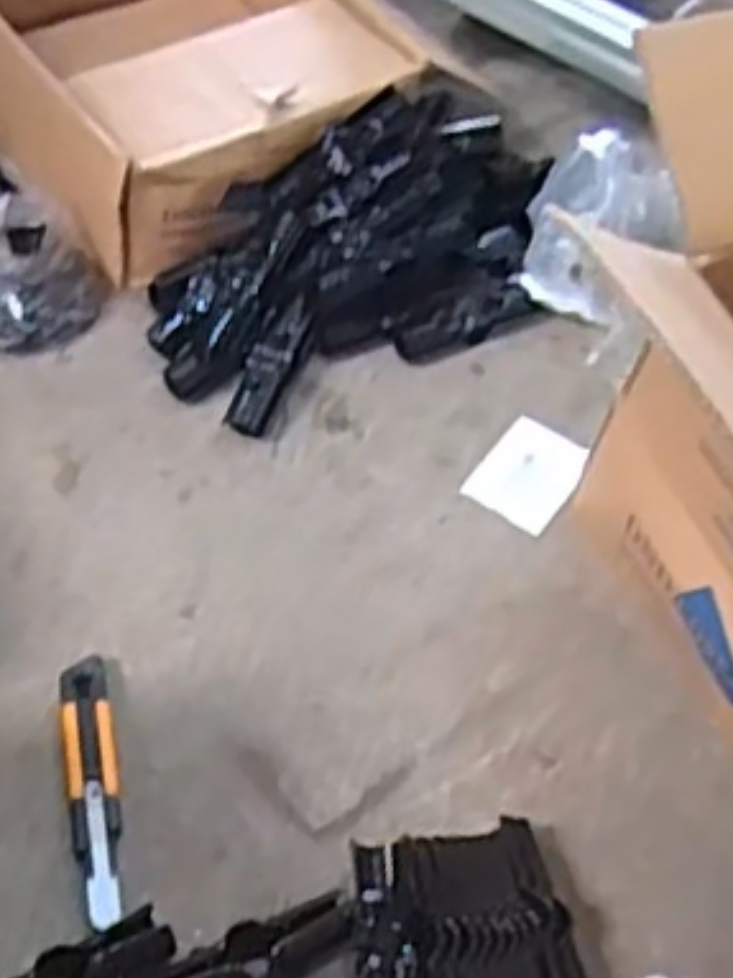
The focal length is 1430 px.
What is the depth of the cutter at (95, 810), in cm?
90.6
